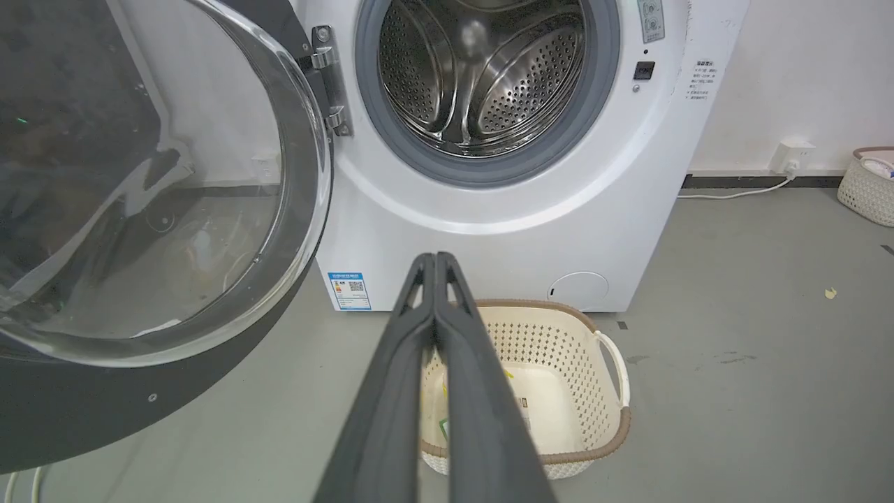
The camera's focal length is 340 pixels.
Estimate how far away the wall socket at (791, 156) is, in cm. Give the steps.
Actual size ≈ 10.9 cm
Endpoints: (783, 174), (800, 139)
Size in the image = √((800 − 783)² + (174 − 139)²) = 39 px
Depth = focal length × actual size / size in the image = 340 × 10.9 / 39 = 95.0 cm
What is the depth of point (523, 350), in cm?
61.4
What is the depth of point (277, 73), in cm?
28.2
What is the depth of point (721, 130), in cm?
97.3
